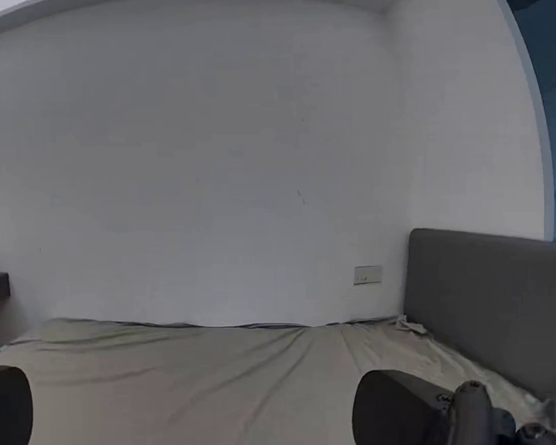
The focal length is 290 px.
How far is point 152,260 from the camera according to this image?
4.140 feet

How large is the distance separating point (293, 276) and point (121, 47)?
149.2 cm

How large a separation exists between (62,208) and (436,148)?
75.95 inches

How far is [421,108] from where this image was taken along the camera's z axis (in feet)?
4.681

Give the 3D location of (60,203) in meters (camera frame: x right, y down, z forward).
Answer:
(-1.064, -0.105, 1.142)

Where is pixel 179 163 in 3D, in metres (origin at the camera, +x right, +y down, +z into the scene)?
(-0.450, -0.283, 1.274)

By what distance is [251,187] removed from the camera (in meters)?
1.354

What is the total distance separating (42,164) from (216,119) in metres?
0.942

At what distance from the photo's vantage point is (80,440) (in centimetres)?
44.8

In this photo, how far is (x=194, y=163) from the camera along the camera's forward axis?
128.9 cm

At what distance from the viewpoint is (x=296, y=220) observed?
1.410 meters

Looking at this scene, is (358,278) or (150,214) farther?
(358,278)

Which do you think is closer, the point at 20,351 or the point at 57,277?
the point at 20,351

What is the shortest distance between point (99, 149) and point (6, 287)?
966 mm

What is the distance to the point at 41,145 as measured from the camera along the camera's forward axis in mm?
1099

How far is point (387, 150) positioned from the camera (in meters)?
1.515

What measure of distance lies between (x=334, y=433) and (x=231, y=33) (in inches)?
67.86

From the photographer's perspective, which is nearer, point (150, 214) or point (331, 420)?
point (331, 420)

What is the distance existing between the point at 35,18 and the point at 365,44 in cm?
200.3

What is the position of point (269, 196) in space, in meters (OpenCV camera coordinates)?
(-0.039, -0.122, 1.375)

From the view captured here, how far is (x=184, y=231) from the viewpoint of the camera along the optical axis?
1292 mm
